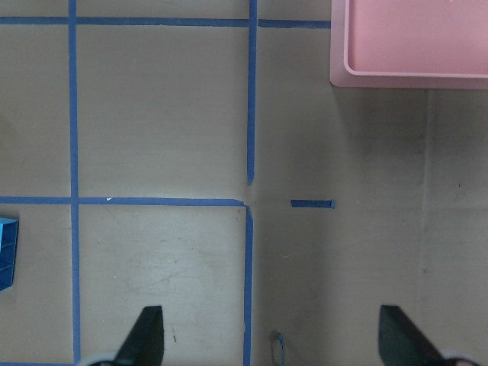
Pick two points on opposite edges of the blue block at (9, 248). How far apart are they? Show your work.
Physical size ≈ 9.7 cm
Endpoints: (9, 219), (9, 287)
Size in pixels = 287 − 219 = 68 px
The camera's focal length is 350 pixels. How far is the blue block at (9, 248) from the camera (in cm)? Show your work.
Depth = focal length × physical size / size in pixels = 350 × 9.7 / 68 = 49.9 cm
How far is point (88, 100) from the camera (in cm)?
47.7
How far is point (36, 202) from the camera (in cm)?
48.7
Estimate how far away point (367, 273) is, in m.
0.493
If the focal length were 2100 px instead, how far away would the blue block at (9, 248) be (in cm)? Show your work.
Depth = focal length × physical size / size in pixels = 2100 × 9.7 / 68 = 299.6 cm
